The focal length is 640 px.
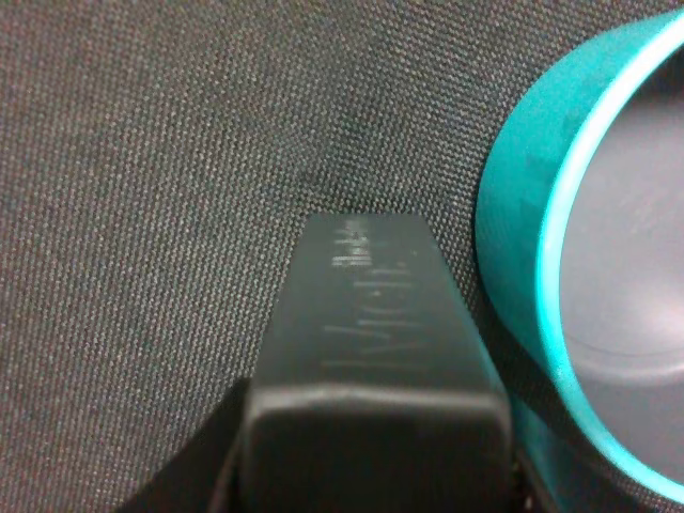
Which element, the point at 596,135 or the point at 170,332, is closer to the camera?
the point at 596,135

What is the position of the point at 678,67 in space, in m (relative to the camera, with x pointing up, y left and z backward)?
(0.050, -0.088, -0.170)

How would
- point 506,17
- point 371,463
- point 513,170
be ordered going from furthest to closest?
point 506,17 → point 513,170 → point 371,463

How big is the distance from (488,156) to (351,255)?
0.201ft

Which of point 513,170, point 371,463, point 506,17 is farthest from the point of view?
point 506,17

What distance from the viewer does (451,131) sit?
17.5 centimetres

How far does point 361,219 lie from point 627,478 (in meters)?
0.122

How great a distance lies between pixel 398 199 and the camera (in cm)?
17.8

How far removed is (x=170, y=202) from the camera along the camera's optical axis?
0.574 feet

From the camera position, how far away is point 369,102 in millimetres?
172

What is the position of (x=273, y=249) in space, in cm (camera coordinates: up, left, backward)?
(0.3, 1.9, -17.9)

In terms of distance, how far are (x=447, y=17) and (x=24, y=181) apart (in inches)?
4.67

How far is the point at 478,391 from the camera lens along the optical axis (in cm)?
8.2

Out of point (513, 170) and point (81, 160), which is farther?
point (81, 160)

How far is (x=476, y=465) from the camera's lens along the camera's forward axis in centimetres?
8.1

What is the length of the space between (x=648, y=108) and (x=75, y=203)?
0.507ft

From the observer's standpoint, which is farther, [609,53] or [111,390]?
[111,390]

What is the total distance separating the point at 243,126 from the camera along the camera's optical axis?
0.171 metres

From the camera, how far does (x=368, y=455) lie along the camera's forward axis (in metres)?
0.081

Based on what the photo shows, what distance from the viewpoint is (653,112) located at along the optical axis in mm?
174

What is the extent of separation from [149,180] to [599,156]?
0.121 meters

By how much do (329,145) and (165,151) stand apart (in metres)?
0.044

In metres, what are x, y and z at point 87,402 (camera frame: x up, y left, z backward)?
(-0.041, 0.073, -0.187)
